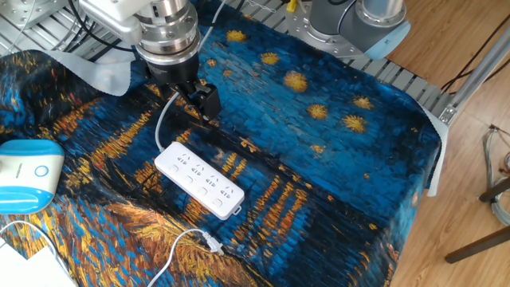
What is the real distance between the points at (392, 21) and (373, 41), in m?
0.063
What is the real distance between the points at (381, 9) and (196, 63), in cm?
47.6
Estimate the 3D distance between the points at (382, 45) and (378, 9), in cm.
8.7
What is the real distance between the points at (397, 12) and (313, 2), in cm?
23.7
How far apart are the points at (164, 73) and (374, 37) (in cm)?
55.2
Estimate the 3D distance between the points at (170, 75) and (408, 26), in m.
0.609
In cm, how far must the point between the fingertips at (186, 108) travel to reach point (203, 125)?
5.0
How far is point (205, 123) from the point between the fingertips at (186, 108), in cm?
5.4
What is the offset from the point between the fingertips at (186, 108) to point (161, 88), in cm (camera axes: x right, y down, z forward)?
-4.0, -3.4, -1.8
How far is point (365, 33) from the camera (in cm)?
86.3
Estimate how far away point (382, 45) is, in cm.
85.4
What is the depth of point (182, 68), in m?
0.512
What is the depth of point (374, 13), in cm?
81.3
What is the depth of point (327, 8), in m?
0.921
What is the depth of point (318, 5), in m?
0.937
